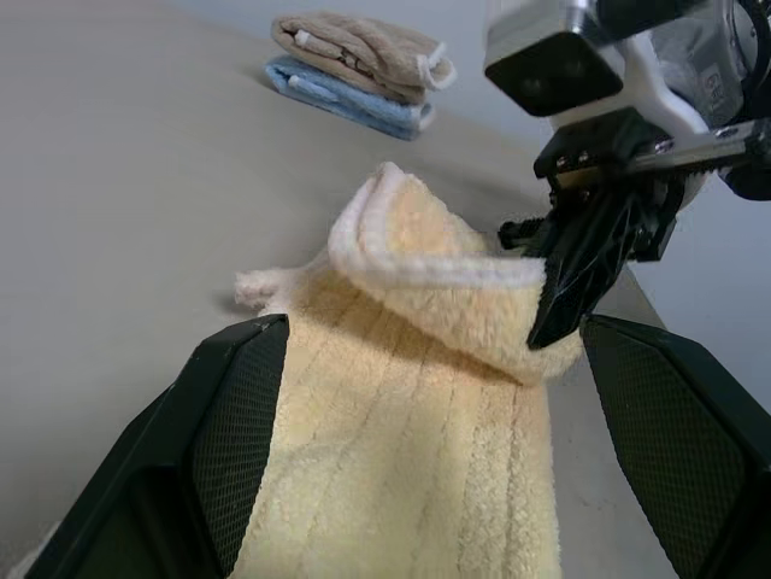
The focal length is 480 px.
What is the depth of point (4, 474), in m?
0.112
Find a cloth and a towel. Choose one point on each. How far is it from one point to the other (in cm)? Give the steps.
Cloth: at (407, 469), depth ≈ 14.2 cm
Towel: at (392, 60), depth ≈ 42.5 cm
Offset in the image plane ≈ 26.1 cm
Depth offset = 42.5 - 14.2 = 28.3 cm
Distance = √(offset in the image plane² + depth offset²) = √(26.1² + 28.3²) = 38.5 cm
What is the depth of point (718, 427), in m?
0.062
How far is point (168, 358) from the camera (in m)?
0.153
